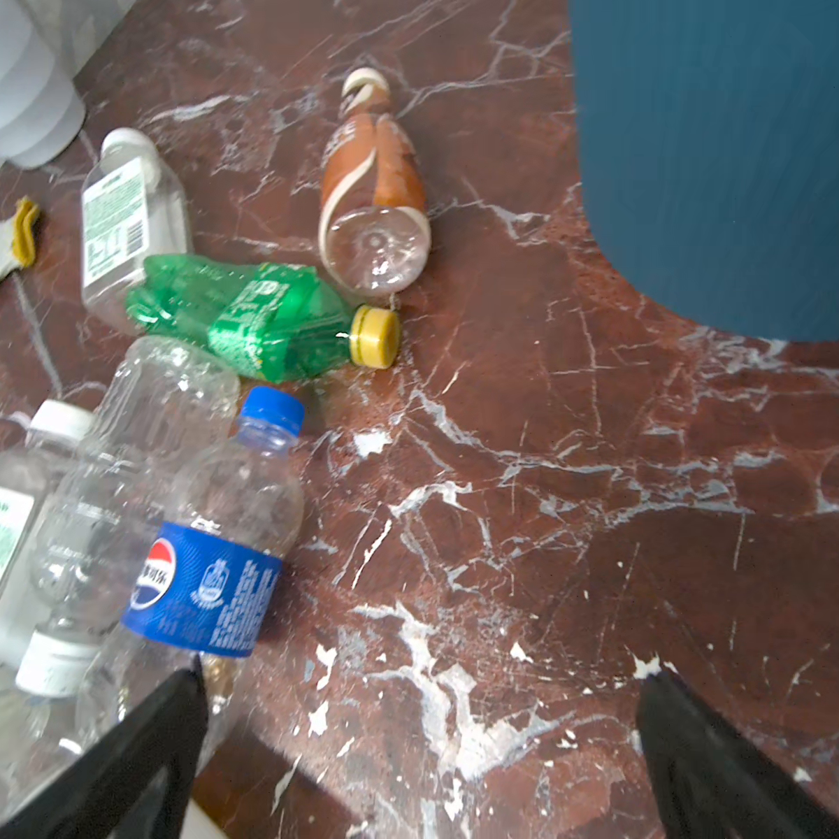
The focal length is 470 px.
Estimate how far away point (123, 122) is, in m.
0.455
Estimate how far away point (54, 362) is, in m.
0.359
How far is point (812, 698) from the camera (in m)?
0.167
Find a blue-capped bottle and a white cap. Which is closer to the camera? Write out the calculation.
Blue-capped bottle: pixel (235, 496), depth ≈ 20.6 cm
White cap: pixel (63, 421), depth ≈ 27.6 cm
Depths: 20.6 < 27.6
Closer to the camera: blue-capped bottle
